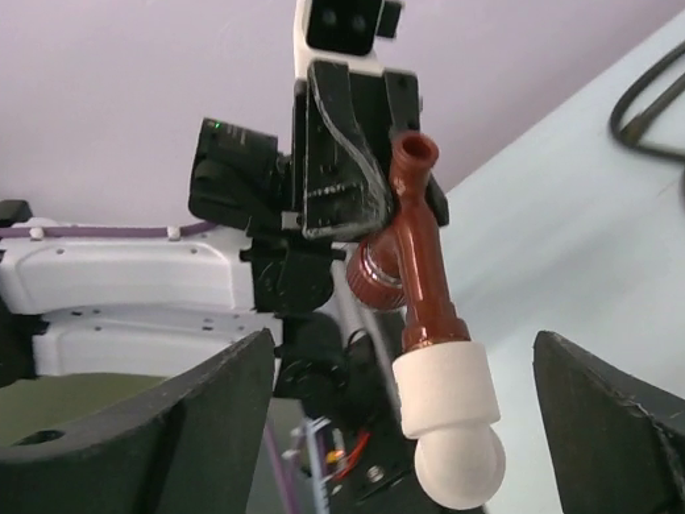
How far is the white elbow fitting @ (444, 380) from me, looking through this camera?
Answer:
About 0.185 metres
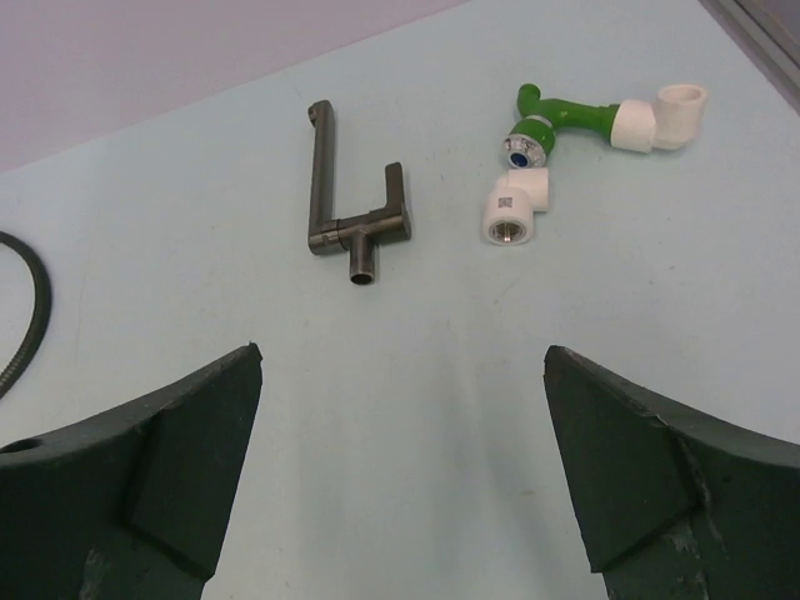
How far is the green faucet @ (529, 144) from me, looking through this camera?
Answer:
About 0.389 metres
